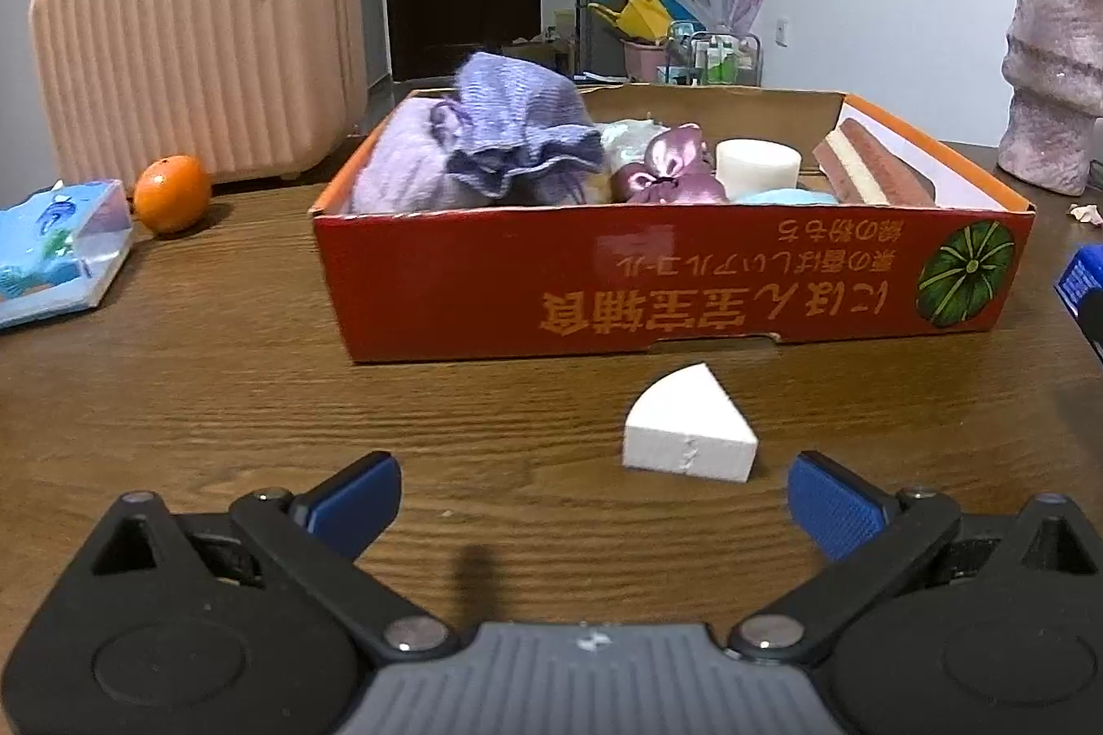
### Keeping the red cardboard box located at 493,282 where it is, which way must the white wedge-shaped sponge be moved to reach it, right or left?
left

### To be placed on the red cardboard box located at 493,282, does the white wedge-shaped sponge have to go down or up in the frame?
up

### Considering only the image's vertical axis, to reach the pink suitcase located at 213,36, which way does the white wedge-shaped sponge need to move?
up

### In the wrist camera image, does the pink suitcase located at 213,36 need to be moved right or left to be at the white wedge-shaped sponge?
right

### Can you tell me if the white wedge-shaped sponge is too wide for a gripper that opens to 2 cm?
yes

